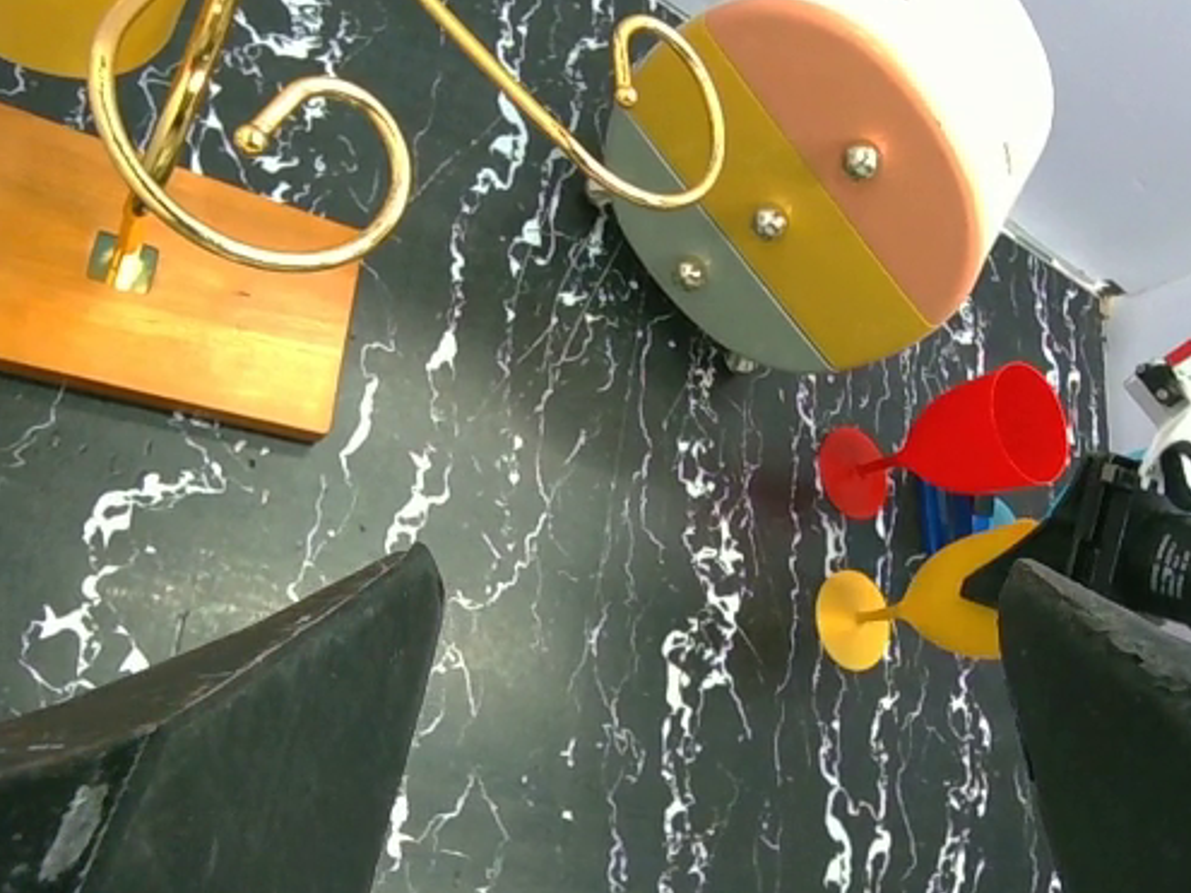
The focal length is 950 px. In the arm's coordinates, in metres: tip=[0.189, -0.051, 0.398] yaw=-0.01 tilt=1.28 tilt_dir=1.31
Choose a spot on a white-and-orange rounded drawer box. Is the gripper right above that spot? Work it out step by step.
White-and-orange rounded drawer box: pixel (879, 68)
Where the gripper would land: (197, 696)
Gap right in the image ≈ 0.213 m
Gap up in the image ≈ 0.304 m
Image right, in the arm's axes = (cos(yaw), sin(yaw)) = (cos(-0.01), sin(-0.01)) = (1.000, -0.010)
Image up, in the arm's axes = (-sin(yaw), cos(yaw)) = (0.010, 1.000)
Move = gap right · image right + gap up · image up = 0.213 · (1.000, -0.010) + 0.304 · (0.010, 1.000) = (0.216, 0.302) m
Goal = tip + move = (0.189, -0.051) + (0.216, 0.302) = (0.405, 0.251) m
Length of the move = √(0.216² + 0.302²) = 0.371 m
Lined up (within 0.02 m)? 0.371 ≥ 0.02, so no
